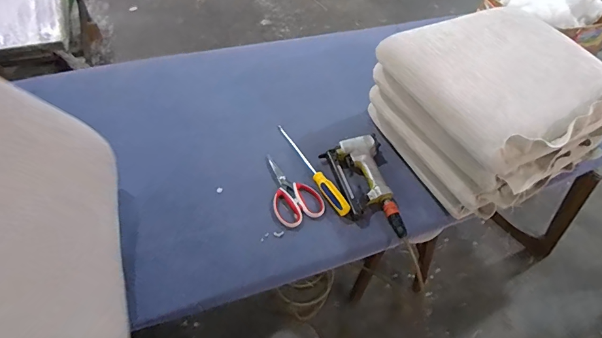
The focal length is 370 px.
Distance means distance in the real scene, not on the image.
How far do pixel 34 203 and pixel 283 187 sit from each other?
0.42m

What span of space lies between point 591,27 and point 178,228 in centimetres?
114.8

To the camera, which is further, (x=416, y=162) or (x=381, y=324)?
(x=381, y=324)

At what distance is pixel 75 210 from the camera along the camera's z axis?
22.01 inches

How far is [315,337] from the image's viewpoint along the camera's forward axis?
0.79 metres

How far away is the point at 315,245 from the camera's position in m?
0.72

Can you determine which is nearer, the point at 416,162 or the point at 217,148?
the point at 416,162

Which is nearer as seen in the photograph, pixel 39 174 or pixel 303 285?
pixel 39 174

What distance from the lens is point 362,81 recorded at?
1042 mm

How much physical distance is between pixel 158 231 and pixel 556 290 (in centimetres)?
155.2

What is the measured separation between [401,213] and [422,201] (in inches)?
2.30

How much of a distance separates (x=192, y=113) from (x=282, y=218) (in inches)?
15.73

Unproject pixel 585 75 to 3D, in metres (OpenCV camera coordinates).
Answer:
(0.581, -0.192, 0.709)

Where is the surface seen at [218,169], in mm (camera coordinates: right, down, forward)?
(-180, 0, 814)

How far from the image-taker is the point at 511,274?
1404mm

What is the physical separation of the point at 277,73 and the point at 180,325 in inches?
34.38

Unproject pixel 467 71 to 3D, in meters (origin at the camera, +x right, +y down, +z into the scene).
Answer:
(0.318, -0.186, 0.674)

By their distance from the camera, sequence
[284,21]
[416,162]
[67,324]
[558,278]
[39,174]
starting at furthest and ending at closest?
[284,21], [558,278], [416,162], [39,174], [67,324]

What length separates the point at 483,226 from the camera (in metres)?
1.54

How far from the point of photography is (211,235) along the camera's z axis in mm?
710

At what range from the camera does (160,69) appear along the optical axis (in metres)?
1.04

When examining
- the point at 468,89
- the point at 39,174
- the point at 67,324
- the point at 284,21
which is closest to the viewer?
the point at 67,324

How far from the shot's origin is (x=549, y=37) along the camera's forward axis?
76.1 centimetres
